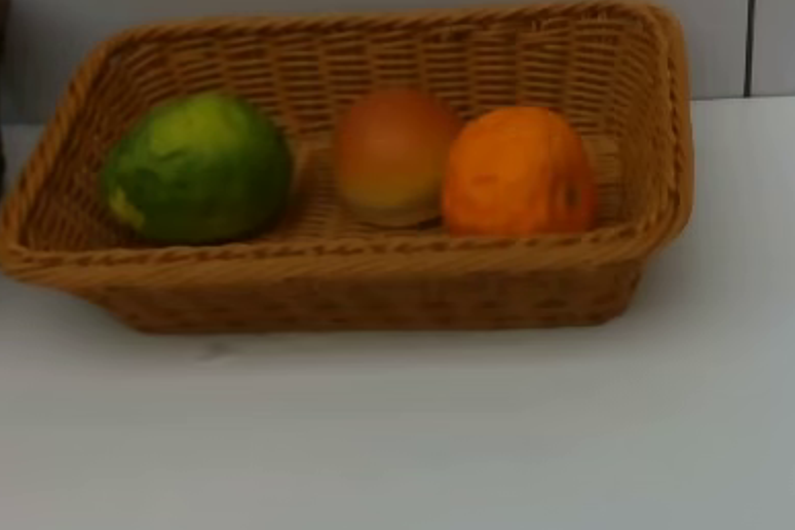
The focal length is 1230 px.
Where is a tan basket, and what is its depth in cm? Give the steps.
Pixel: (333, 290)
Edge pixels: (12, 188), (693, 158)
Size in the image = √((693 − 12)² + (188 − 158)²) = 682 px
Physical size ≈ 30.1 cm
Distance from the camera = focal length × physical size ÷ size in the image = 1230 × 30.1 ÷ 682 = 54.3 cm
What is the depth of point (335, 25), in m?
0.64
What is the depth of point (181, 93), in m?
0.67
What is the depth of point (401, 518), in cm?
49.8
